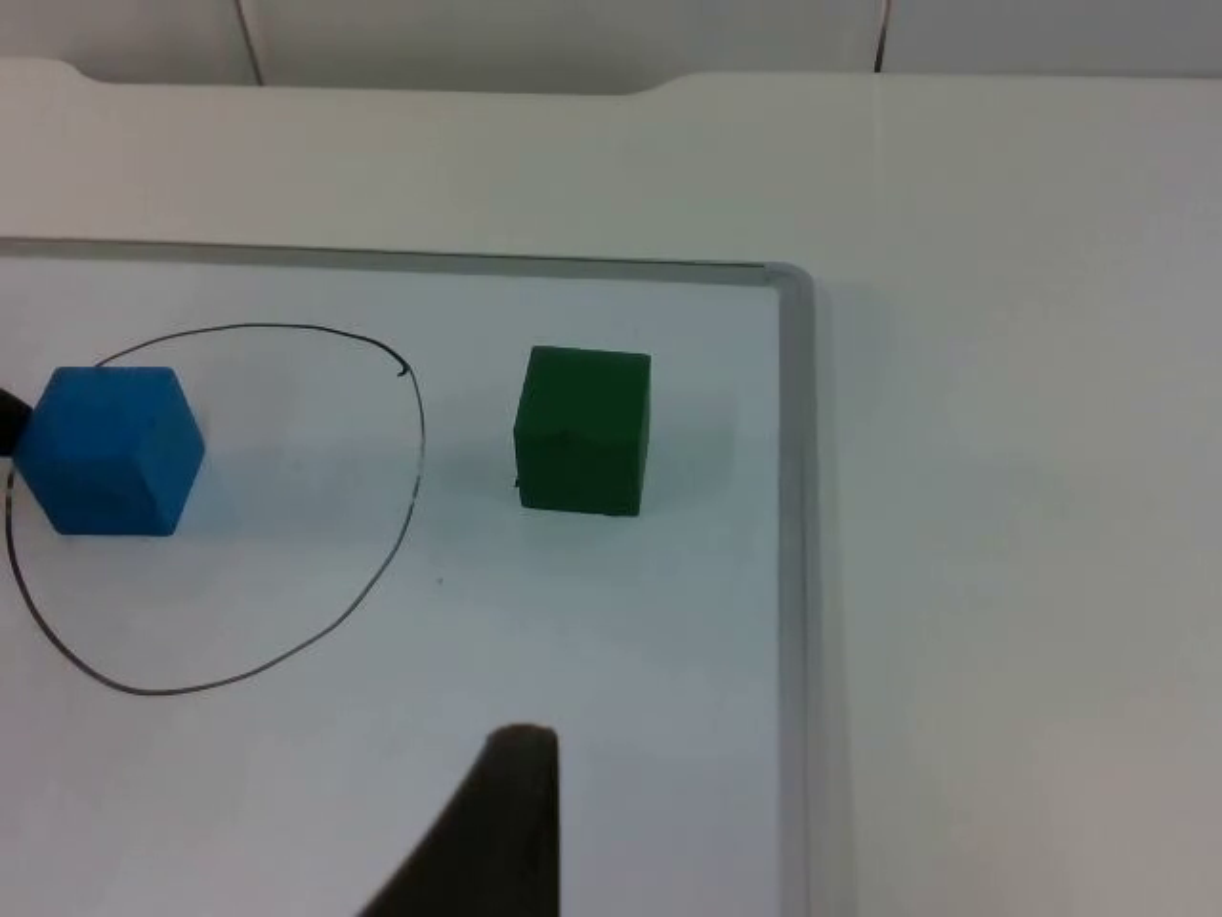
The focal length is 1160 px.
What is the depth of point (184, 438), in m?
0.492
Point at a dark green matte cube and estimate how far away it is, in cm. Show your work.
Position in the image: (583, 430)
Edge pixels: (574, 513), (588, 351)
Apparent size = √((588 - 574)² + (513 - 351)²) = 163 px
Physical size ≈ 6.7 cm
Distance = focal length · physical size / apparent size = 1160 · 6.7 / 163 = 47.7 cm
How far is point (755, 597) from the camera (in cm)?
45.7
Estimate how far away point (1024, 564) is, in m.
0.467
